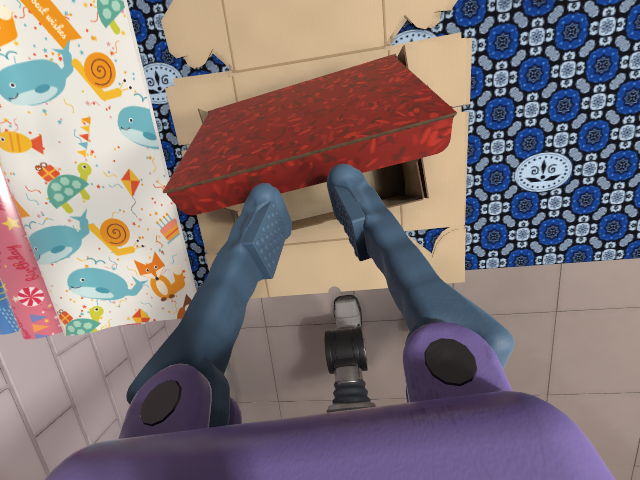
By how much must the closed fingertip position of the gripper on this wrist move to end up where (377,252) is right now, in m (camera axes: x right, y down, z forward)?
(0.026, 0.024, -0.042)

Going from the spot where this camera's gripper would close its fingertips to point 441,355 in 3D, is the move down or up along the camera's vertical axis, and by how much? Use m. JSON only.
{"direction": "down", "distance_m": 0.043}

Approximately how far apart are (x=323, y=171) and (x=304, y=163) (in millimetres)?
11

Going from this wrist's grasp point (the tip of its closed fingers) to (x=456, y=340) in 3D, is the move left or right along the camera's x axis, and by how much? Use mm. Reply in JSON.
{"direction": "right", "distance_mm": 34}

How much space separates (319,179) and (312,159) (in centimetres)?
1.3

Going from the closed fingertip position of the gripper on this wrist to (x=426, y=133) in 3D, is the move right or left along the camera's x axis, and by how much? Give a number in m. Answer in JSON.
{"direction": "right", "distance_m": 0.058}

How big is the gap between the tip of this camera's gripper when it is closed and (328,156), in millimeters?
25

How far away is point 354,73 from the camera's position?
201 millimetres

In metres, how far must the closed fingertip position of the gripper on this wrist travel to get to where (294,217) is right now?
0.183

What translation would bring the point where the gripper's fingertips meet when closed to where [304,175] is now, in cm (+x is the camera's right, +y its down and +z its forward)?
(-0.2, -1.5, 0.9)

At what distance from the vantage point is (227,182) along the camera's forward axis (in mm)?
143

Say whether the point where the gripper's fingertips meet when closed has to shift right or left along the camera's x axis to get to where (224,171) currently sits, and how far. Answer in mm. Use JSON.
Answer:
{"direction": "left", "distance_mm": 45}

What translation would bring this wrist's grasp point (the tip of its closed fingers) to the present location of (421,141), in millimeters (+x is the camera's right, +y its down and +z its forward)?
(57, -30, 0)

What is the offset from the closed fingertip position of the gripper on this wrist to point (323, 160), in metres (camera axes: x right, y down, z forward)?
(0.008, -0.021, 0.004)

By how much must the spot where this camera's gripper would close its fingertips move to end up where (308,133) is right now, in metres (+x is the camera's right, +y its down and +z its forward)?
(-0.001, -0.040, 0.016)

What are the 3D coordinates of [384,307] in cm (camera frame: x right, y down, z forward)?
(27.3, 28.6, 113.7)

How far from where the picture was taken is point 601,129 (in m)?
0.274

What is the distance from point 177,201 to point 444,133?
145 mm

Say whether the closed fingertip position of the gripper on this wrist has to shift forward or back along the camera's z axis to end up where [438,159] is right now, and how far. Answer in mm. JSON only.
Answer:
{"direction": "forward", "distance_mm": 155}

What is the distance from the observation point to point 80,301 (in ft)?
1.138
